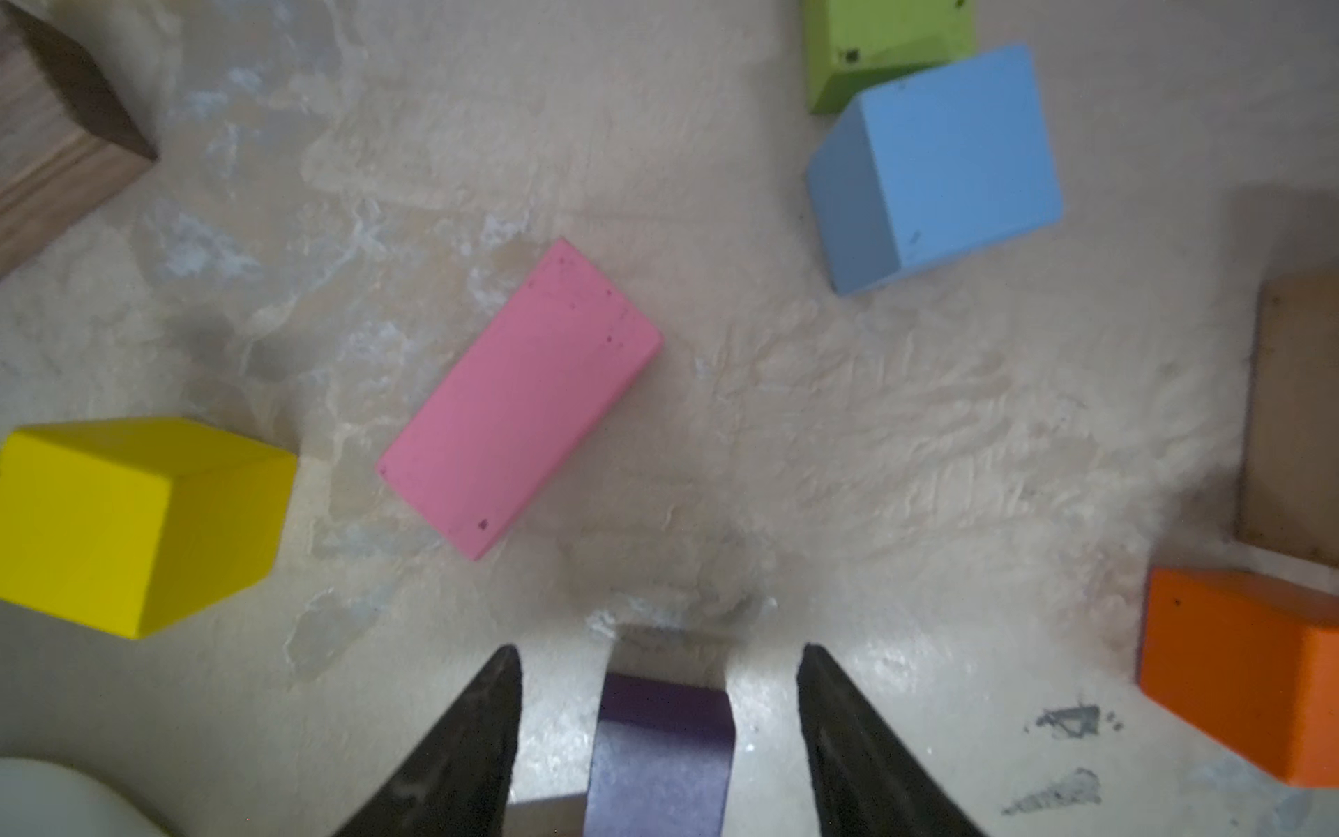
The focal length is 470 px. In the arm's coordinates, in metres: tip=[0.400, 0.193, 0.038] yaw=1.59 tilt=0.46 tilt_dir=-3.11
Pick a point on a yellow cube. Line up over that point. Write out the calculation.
Yellow cube: at (141, 507)
Spot straight below the gripper: (665, 633)
Gap right in the picture ≈ -0.094 m
Gap up in the picture ≈ 0.035 m
Picture right, in the arm's axes = (cos(yaw), sin(yaw)) = (cos(1.59), sin(1.59)) = (-0.019, 1.000)
Picture up, in the arm's axes = (-sin(yaw), cos(yaw)) = (-1.000, -0.019)
Move = gap right × picture right + gap up × picture up = -0.094 × (-0.019, 1.000) + 0.035 × (-1.000, -0.019) = (-0.033, -0.095) m
Goal = tip + move = (0.400, 0.193) + (-0.033, -0.095) = (0.367, 0.098) m
Distance to move = √((-0.033)² + (-0.095)²) = 0.101 m
Already lined up (within 0.02 m)? 0.101 ≥ 0.02, so no
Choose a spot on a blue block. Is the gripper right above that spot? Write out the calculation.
Blue block: at (932, 167)
Spot straight below the gripper: (665, 633)
Gap right in the picture ≈ 0.047 m
Gap up in the picture ≈ 0.091 m
Picture right, in the arm's axes = (cos(yaw), sin(yaw)) = (cos(1.59), sin(1.59)) = (-0.019, 1.000)
Picture up, in the arm's axes = (-sin(yaw), cos(yaw)) = (-1.000, -0.019)
Move = gap right × picture right + gap up × picture up = 0.047 × (-0.019, 1.000) + 0.091 × (-1.000, -0.019) = (-0.092, 0.045) m
Goal = tip + move = (0.400, 0.193) + (-0.092, 0.045) = (0.308, 0.238) m
Distance to move = √((-0.092)² + 0.045²) = 0.102 m
Lined up (within 0.02 m)? 0.102 ≥ 0.02, so no
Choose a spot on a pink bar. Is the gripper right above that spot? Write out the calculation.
Pink bar: at (565, 347)
Spot straight below the gripper: (665, 633)
Gap right in the picture ≈ -0.021 m
Gap up in the picture ≈ 0.063 m
Picture right, in the arm's axes = (cos(yaw), sin(yaw)) = (cos(1.59), sin(1.59)) = (-0.019, 1.000)
Picture up, in the arm's axes = (-sin(yaw), cos(yaw)) = (-1.000, -0.019)
Move = gap right × picture right + gap up × picture up = -0.021 × (-0.019, 1.000) + 0.063 × (-1.000, -0.019) = (-0.063, -0.022) m
Goal = tip + move = (0.400, 0.193) + (-0.063, -0.022) = (0.337, 0.171) m
Distance to move = √((-0.063)² + (-0.022)²) = 0.067 m
Lined up (within 0.02 m)? 0.067 ≥ 0.02, so no
